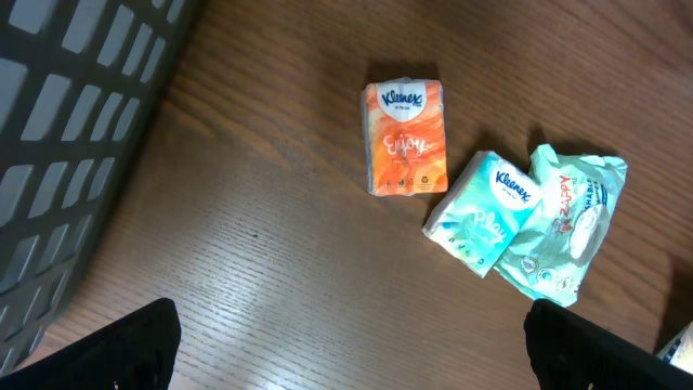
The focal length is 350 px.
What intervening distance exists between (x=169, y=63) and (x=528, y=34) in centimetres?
25.5

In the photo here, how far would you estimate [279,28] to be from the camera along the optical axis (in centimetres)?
24.5

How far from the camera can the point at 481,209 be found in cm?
23.9

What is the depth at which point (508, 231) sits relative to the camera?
239 millimetres

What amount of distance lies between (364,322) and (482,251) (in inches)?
4.09

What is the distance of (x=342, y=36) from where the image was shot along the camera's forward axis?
0.817 ft

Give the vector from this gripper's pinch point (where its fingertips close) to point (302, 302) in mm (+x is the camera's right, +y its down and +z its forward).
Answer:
(-34, 47, 171)

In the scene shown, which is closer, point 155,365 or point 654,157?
point 155,365

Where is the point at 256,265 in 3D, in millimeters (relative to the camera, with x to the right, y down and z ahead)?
(-69, 52, 260)

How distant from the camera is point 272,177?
0.26 metres

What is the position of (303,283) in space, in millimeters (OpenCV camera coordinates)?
(-34, 65, 264)

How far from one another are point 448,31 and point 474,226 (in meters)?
0.14

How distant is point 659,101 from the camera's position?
27.4 cm

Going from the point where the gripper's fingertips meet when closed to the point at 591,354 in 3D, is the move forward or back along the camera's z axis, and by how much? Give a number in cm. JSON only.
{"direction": "back", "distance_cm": 2.6}

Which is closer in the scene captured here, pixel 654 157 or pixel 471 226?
pixel 471 226

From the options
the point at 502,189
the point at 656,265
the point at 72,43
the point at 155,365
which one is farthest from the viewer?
the point at 656,265

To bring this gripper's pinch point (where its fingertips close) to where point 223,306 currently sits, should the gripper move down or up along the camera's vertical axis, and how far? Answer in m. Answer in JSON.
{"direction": "down", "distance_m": 0.048}

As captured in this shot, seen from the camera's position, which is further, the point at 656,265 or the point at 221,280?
the point at 656,265

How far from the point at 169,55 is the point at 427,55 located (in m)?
0.17

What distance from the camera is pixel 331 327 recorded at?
0.27 m

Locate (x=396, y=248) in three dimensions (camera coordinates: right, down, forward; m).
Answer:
(0.036, 0.040, 0.268)

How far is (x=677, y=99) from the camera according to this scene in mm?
275

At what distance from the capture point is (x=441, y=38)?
0.26m

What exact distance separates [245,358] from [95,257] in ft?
0.43

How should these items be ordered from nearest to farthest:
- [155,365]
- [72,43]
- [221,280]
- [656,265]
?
[155,365], [72,43], [221,280], [656,265]

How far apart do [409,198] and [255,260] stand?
124 millimetres

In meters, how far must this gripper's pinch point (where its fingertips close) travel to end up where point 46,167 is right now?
0.14
